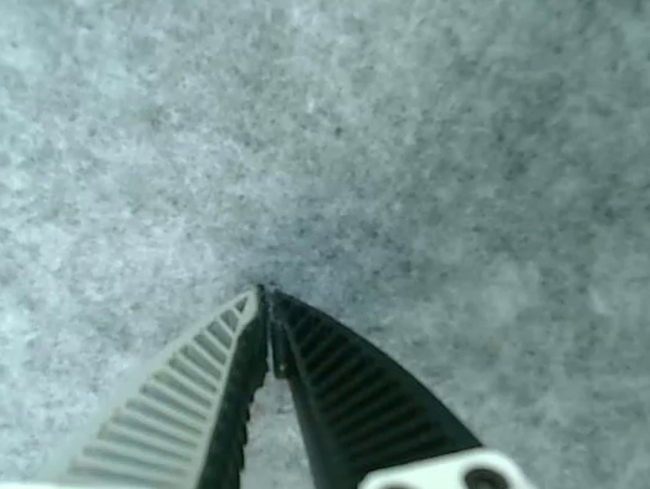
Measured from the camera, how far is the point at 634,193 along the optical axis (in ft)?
0.49

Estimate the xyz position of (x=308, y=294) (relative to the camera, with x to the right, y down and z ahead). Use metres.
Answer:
(-0.005, 0.014, 0.157)

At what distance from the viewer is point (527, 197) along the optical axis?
0.489 ft

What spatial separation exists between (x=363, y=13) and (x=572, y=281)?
0.303 feet

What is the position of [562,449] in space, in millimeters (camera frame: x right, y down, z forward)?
(75, 65, 182)

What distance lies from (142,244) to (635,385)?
150 millimetres

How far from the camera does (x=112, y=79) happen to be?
0.441 feet

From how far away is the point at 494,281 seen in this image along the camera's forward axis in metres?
0.16

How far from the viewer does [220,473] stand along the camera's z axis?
0.09 m

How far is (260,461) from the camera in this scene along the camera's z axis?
17.6 cm

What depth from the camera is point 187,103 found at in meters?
0.14

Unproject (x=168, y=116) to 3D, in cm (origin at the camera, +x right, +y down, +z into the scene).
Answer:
(-3.9, -3.2, 13.8)

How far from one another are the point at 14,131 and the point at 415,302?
114mm

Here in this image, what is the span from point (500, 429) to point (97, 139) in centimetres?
14.4

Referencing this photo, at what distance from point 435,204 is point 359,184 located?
21 millimetres

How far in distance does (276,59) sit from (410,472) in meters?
0.10

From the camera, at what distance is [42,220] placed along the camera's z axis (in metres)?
0.15

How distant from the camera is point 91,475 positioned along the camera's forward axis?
0.08m
